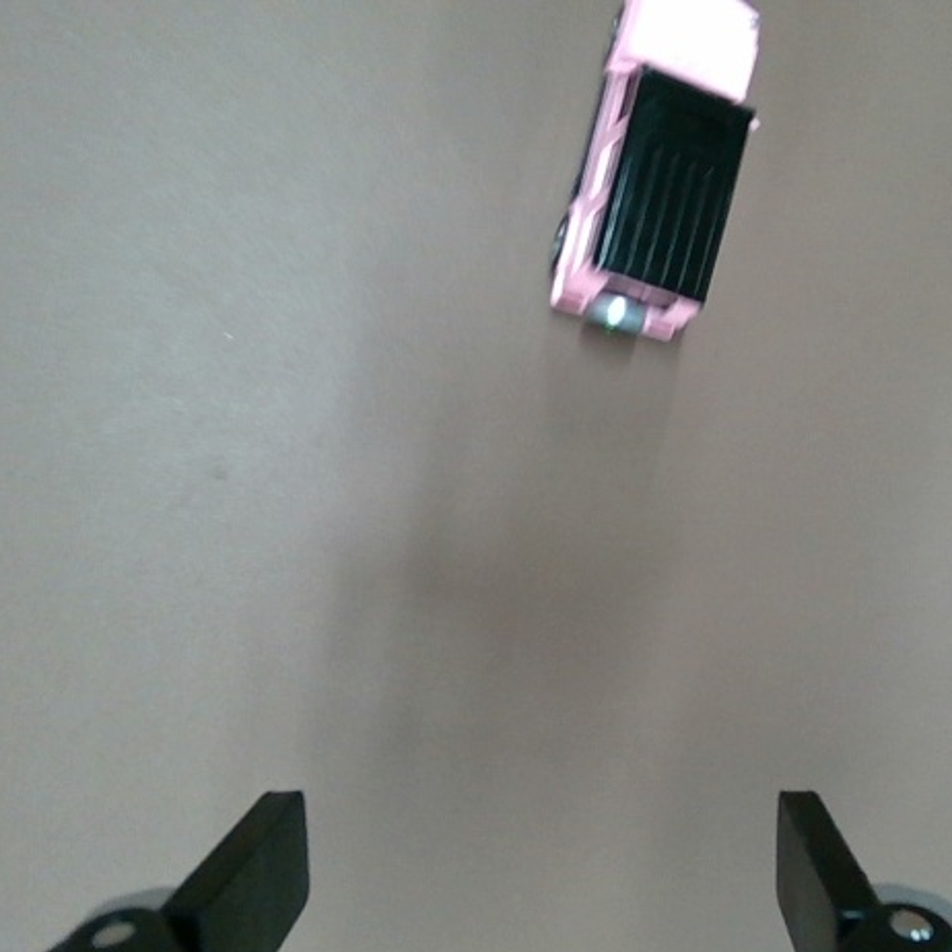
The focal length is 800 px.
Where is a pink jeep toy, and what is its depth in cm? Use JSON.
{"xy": [639, 235], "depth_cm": 27.0}
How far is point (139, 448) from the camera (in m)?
0.272
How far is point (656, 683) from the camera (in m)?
0.334
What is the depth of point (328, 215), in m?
0.281
